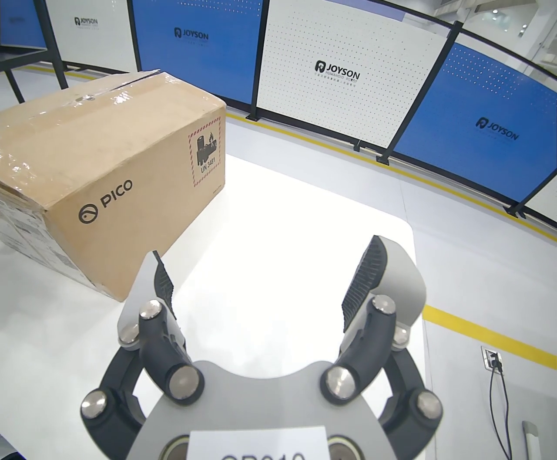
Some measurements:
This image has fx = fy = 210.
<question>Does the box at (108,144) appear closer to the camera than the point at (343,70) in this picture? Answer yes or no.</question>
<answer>Yes</answer>
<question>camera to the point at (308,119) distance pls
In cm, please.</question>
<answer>The camera is 222.6 cm from the point at (308,119).</answer>
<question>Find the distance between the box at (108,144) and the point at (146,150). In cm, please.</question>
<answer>Estimated: 3.5 cm.</answer>
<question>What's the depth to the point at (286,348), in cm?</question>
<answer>Looks like 27.3 cm.</answer>
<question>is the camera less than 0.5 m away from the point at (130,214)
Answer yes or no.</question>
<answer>Yes</answer>
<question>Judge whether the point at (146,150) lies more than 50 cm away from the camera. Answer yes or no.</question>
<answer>No</answer>
